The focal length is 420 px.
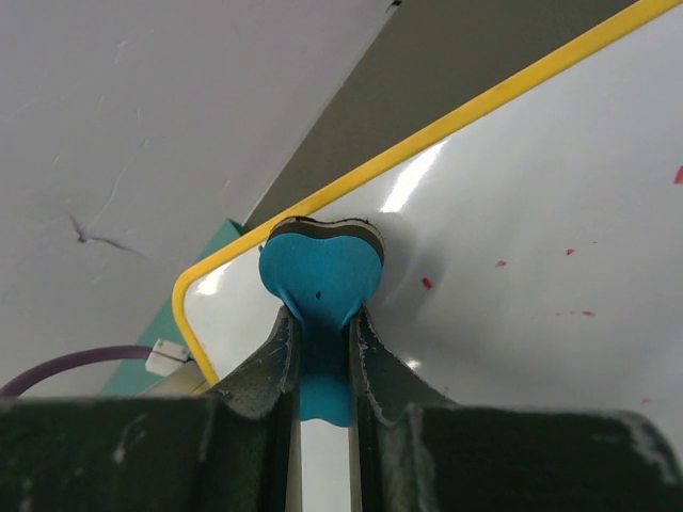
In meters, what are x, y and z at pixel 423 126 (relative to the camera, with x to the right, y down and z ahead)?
(0.068, -0.112, 0.349)

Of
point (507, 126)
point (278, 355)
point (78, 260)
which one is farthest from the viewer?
point (78, 260)

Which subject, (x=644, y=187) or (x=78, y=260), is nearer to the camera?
(x=644, y=187)

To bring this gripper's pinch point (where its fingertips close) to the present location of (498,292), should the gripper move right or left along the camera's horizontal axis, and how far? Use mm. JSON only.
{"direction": "right", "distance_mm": 56}

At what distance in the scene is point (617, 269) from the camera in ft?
0.405

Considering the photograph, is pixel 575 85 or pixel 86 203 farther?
pixel 86 203

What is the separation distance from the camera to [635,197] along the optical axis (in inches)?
4.65

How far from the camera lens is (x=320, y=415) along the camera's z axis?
12.7 cm

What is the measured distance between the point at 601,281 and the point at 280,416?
106 mm

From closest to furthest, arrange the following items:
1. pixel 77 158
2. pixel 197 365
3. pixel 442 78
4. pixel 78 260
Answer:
1. pixel 197 365
2. pixel 442 78
3. pixel 77 158
4. pixel 78 260

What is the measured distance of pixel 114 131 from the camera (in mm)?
438

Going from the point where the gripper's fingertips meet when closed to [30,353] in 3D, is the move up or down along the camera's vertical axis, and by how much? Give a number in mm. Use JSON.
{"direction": "down", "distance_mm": 98}

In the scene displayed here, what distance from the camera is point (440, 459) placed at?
0.033m

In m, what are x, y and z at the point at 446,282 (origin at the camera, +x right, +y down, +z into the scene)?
(0.036, 0.008, 0.144)

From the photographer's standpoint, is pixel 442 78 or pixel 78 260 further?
pixel 78 260

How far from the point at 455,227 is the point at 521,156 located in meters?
0.030

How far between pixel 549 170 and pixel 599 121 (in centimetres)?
1.8

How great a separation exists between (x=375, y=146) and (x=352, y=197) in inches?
9.60

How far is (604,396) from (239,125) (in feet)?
1.542

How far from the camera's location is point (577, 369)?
0.436 feet

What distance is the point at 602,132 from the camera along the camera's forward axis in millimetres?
118

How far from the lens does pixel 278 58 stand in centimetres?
48.3

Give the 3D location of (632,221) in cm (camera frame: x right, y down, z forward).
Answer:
(8.4, -1.1, 12.0)

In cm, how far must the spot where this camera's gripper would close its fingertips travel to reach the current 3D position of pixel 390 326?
2.4

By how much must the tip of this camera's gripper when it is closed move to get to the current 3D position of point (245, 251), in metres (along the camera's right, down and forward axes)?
(-0.037, -0.024, 0.029)

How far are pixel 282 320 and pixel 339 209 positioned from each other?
0.046 m

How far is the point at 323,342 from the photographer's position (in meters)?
0.126
